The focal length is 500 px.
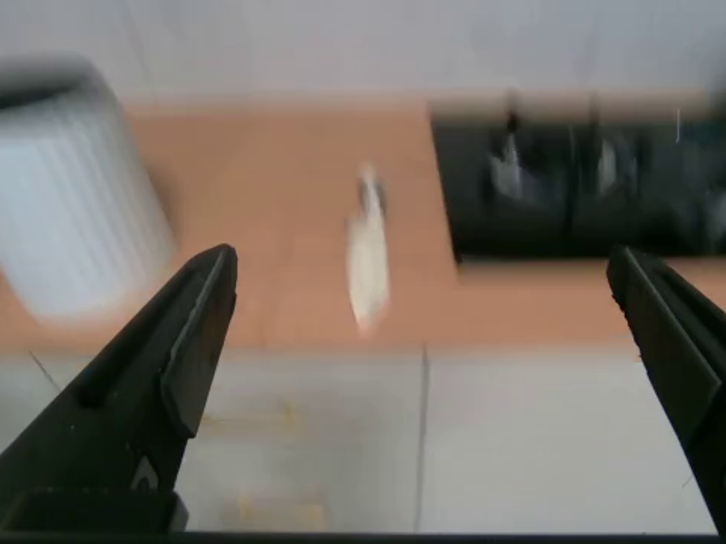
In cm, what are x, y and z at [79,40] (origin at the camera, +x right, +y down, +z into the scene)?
(-45.0, -37.0, 80.8)

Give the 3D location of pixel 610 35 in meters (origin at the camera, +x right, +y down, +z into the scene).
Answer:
(0.397, -0.380, 0.769)

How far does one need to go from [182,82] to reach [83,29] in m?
0.156

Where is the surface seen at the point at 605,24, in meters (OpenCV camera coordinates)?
(0.384, -0.392, 0.758)

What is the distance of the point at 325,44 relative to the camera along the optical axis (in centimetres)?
79.5

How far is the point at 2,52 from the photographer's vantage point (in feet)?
2.712

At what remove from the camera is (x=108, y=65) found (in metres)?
0.834

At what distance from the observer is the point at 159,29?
790 mm

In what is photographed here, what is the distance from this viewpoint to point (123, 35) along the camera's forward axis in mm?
801

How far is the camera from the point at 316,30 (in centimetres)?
78.2

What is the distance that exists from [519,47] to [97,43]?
678mm

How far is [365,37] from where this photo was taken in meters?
0.785

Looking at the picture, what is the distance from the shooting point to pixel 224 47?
80.5 cm

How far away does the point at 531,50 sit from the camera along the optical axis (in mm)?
789
